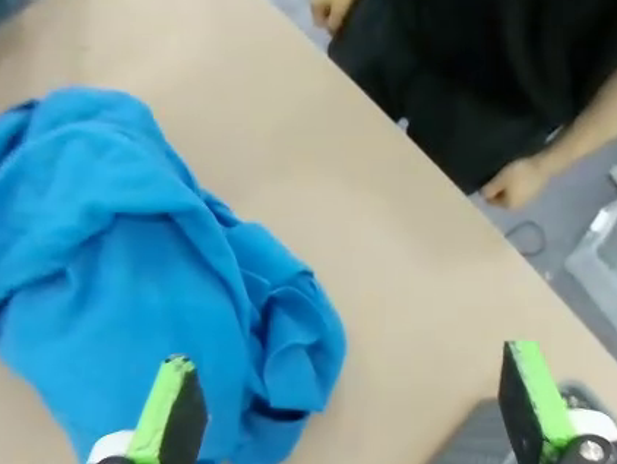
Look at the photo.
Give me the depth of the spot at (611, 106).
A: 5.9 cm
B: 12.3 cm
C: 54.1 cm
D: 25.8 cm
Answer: C
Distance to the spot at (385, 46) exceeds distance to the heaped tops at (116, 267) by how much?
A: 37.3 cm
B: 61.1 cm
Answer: A
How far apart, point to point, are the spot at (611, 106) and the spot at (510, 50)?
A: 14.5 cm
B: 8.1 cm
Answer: A
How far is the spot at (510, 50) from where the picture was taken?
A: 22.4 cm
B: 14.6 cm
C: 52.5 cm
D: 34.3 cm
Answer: C
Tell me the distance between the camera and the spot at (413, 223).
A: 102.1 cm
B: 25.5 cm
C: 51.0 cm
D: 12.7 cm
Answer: C
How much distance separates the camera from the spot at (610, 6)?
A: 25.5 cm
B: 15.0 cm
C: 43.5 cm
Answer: C
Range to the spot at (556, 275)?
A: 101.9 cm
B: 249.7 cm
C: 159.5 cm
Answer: C
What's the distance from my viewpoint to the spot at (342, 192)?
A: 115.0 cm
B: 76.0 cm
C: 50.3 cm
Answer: C
